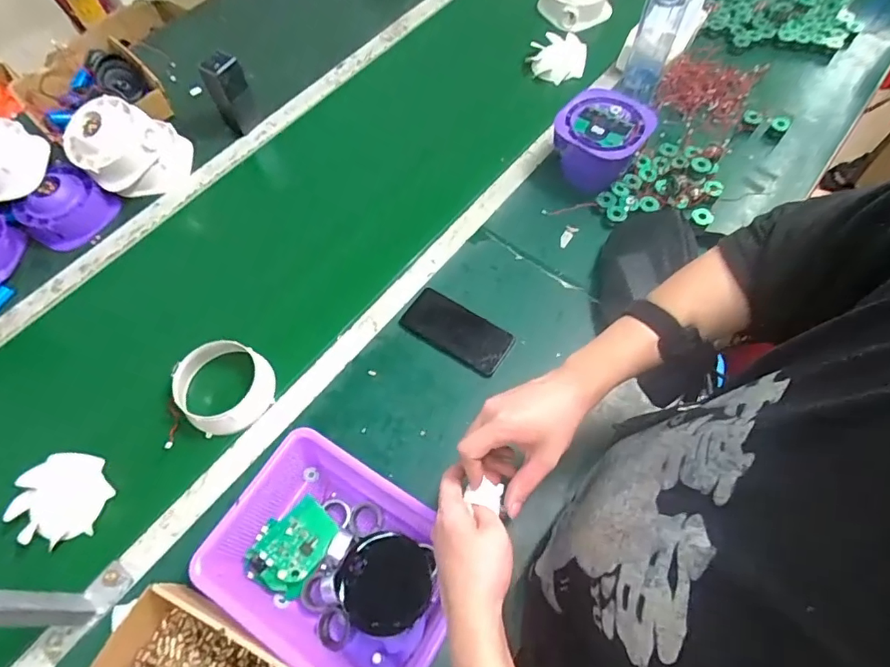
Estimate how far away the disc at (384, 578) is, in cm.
56.9
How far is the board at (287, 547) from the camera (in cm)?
60.6
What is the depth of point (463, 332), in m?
0.75
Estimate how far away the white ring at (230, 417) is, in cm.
70.0
